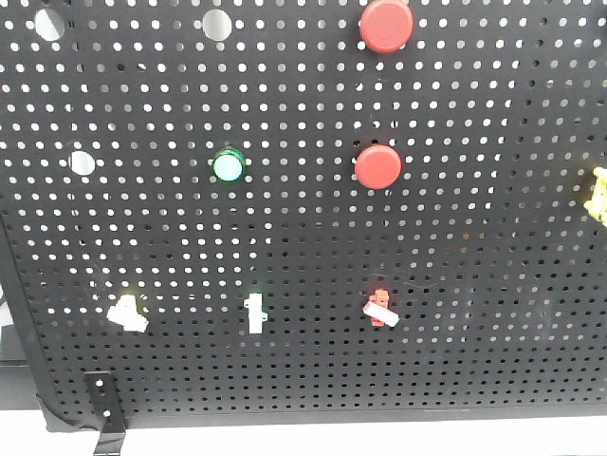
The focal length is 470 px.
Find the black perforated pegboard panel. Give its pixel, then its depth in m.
(208, 205), 0.423 m
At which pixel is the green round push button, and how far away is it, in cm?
(229, 164), 39.4 cm
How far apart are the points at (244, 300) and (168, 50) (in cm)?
24.0
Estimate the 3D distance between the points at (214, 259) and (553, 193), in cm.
32.5
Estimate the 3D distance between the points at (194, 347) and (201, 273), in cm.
9.6
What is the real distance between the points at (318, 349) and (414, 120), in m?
0.259
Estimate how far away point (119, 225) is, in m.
0.433
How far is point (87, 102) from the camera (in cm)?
38.4
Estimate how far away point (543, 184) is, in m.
0.430
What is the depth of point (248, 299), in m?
0.468
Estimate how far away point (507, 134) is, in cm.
40.8
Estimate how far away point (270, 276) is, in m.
0.461
